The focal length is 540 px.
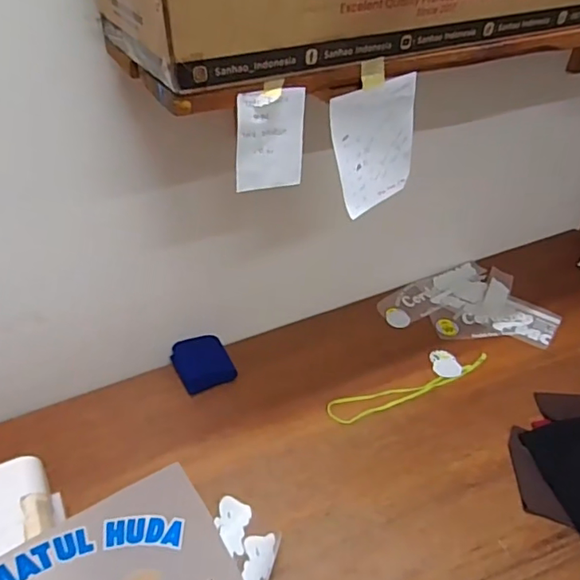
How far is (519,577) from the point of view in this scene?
81.5cm

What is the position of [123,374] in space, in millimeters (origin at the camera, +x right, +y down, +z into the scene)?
(-353, 178, 1118)

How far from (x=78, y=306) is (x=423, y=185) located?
0.868m

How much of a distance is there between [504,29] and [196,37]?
0.392 metres

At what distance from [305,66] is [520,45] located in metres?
0.309

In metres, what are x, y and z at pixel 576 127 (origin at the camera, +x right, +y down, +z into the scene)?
(0.723, -0.408, 1.391)

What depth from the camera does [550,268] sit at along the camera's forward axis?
4.674ft

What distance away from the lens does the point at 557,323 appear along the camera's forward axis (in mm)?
1258

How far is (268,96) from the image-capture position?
563 millimetres

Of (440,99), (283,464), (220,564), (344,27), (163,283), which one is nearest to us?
(220,564)

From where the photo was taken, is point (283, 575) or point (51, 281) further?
point (51, 281)

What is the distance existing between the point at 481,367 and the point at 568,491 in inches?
12.20

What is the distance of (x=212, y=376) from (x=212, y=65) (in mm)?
705

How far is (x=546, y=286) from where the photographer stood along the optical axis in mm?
1362

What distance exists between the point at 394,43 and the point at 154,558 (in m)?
0.560

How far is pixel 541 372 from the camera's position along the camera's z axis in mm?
1157

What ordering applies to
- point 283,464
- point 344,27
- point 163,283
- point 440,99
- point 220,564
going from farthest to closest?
1. point 440,99
2. point 163,283
3. point 283,464
4. point 344,27
5. point 220,564

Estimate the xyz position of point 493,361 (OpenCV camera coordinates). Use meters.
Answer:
(0.442, 0.156, 1.173)

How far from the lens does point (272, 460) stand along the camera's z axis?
3.176 ft

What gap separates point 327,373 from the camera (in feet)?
3.705

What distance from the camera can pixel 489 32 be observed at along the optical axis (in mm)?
655

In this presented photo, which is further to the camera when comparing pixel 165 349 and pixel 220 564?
pixel 165 349
